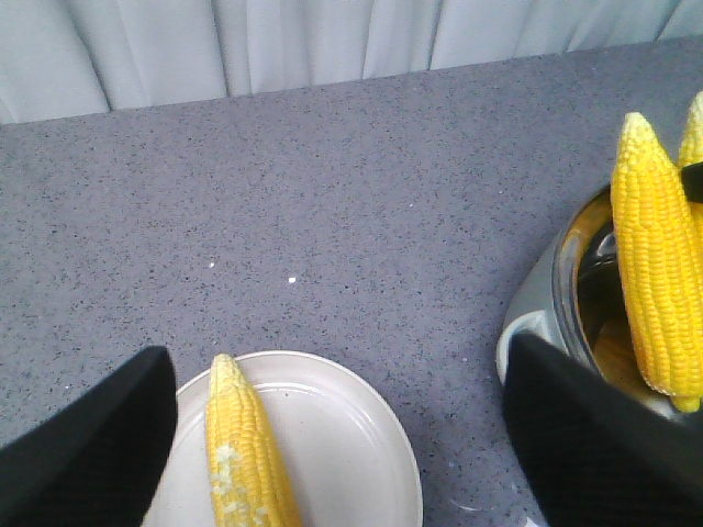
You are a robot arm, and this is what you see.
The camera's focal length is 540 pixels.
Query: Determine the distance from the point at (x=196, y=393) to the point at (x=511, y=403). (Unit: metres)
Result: 0.319
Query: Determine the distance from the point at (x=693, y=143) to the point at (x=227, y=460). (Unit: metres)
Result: 0.353
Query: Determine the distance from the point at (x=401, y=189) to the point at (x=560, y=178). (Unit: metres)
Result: 0.162
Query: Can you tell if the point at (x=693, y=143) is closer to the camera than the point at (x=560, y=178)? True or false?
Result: True
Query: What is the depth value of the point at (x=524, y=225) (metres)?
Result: 0.515
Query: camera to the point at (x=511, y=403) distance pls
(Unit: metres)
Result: 0.121
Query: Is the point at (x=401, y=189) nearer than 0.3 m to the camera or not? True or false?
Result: False
